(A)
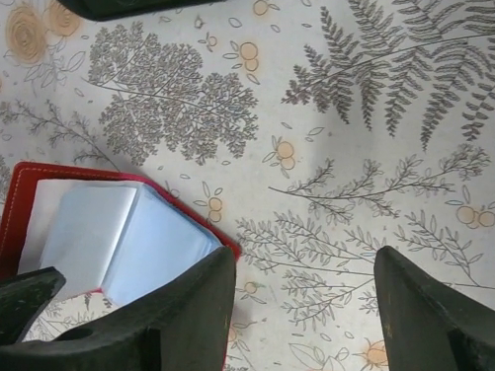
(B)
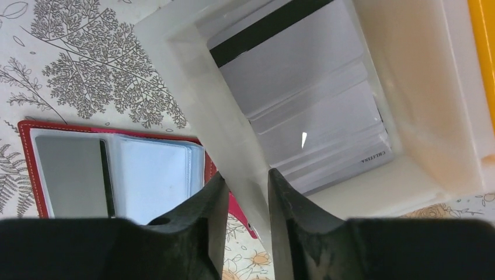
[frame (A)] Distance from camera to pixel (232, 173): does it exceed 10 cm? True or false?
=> True
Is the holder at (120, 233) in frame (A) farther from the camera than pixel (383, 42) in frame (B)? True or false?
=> True
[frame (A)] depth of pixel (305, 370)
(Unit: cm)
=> 27.0 cm
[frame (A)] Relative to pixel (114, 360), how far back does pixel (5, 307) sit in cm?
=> 19.0 cm
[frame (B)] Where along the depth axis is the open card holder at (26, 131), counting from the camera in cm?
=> 20.2 cm
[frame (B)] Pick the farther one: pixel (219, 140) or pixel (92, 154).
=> Pixel (92, 154)
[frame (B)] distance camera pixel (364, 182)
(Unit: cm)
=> 19.1 cm
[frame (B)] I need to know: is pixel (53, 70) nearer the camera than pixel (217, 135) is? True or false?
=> False
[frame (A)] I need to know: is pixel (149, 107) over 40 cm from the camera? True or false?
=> False
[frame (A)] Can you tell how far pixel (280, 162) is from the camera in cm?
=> 25.2 cm
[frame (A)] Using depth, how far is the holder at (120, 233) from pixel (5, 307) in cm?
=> 8.0 cm
